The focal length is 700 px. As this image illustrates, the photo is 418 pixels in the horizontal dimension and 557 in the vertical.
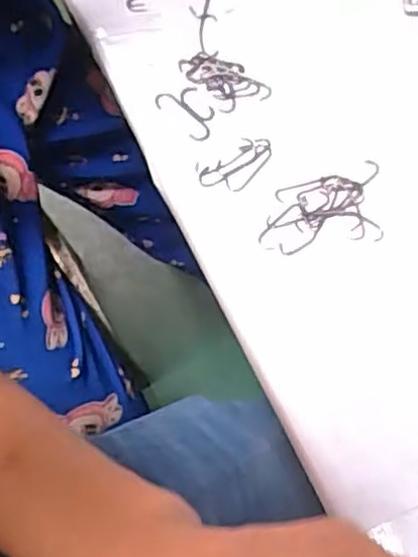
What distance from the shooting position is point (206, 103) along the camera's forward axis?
1.505 ft

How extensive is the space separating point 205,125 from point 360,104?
0.327 feet

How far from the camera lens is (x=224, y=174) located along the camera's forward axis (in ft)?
1.413

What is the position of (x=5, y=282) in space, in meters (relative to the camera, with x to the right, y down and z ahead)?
(-0.170, 0.005, 0.613)

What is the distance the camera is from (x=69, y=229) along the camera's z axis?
1.308 m

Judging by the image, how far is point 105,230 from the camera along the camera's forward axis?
1298mm

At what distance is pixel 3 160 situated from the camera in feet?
2.101

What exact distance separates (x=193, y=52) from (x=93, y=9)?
3.23 inches

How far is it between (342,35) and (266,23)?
2.10 inches

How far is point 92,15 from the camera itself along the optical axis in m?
0.505

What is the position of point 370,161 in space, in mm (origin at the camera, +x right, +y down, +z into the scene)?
(100, -71, 426)

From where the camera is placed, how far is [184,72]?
0.468 metres

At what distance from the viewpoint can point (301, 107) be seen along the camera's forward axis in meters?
0.456

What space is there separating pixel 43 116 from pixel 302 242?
1.257 feet

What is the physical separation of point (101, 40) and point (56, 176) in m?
0.300

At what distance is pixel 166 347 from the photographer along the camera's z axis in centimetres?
140.8

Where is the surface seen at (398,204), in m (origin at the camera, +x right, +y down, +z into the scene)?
(0.114, -0.044, 0.411)
